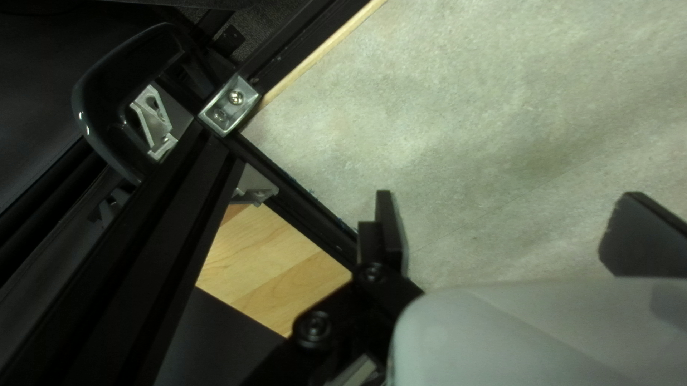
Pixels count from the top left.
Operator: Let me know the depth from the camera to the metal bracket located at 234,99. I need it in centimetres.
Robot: The metal bracket located at 234,99 sits about 23.0 cm away.
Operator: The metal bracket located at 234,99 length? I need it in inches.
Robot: That's around 1.3 in.
